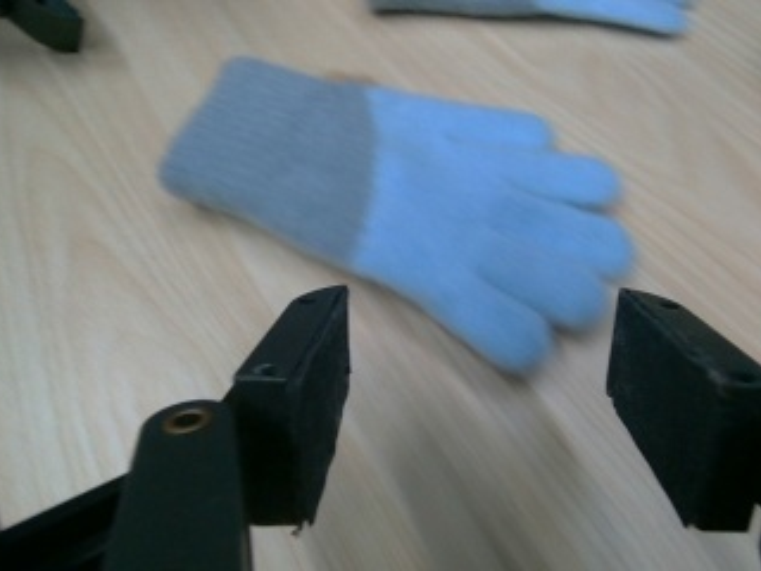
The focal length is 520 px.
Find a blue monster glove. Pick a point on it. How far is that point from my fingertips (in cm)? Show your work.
Where the fingertips would meet: pixel (470, 315), depth ≈ 11.2 cm
Blue monster glove: pixel (422, 189), depth ≈ 14.5 cm
Ahead = object depth - fingertip depth = 14.5 - 11.2 = 3.3 cm
Right of the fingertips ≈ -1.1 cm
Down from the fingertips ≈ -3.3 cm
Distance = √(ahead² + right² + down²) = √(3.3² + (-1.1)² + (-3.3)²) = 4.8 cm
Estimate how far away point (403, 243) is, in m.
0.136
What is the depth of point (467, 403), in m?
0.128
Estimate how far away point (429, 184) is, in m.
0.146
